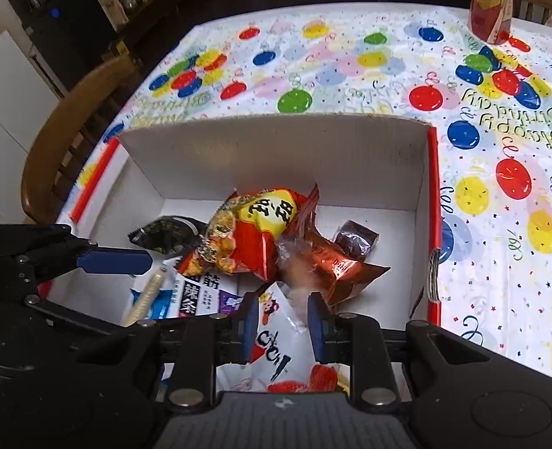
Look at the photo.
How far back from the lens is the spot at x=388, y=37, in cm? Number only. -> 43.4
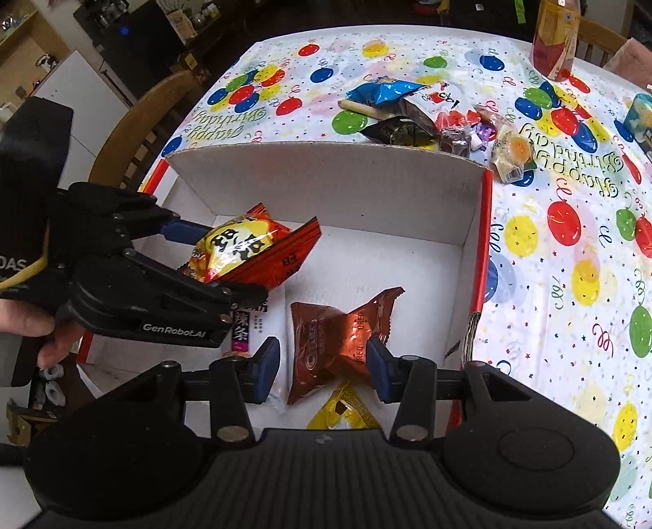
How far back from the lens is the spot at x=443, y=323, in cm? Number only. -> 23.6
